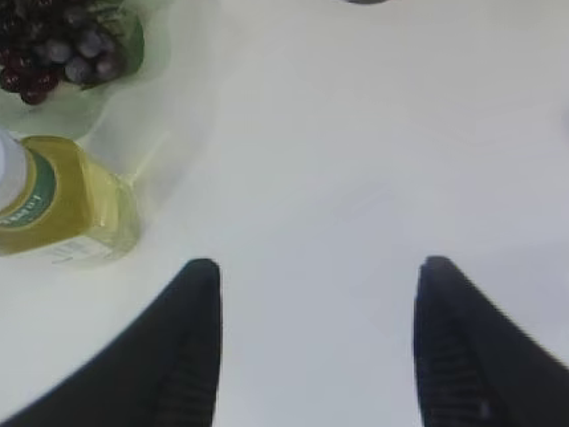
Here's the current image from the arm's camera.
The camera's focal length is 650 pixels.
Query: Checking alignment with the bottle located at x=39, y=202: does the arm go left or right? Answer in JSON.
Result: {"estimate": "left"}
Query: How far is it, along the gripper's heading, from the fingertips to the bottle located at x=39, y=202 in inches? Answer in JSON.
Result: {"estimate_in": 7.2}
